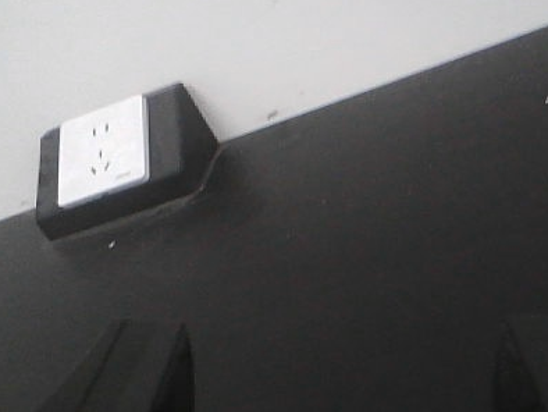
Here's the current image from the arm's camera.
> How far does the spot at pixel (209,34) lie from the point of view of this shot?
58.4 cm.
> Let me know the depth of the spot at pixel (227,177).
56.6 cm.
> Can you estimate how far the spot at pixel (438,57) is from the spot at pixel (209,34)?
19.4 cm.
